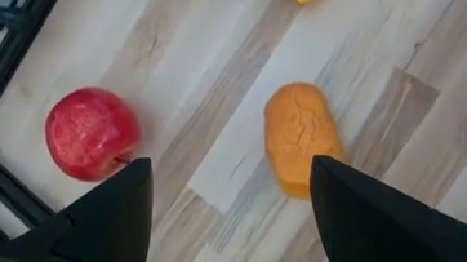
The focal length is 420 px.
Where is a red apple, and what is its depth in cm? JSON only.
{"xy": [92, 125], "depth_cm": 34.6}
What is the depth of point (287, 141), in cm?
31.2
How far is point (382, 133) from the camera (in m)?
0.34
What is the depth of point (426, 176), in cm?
32.7
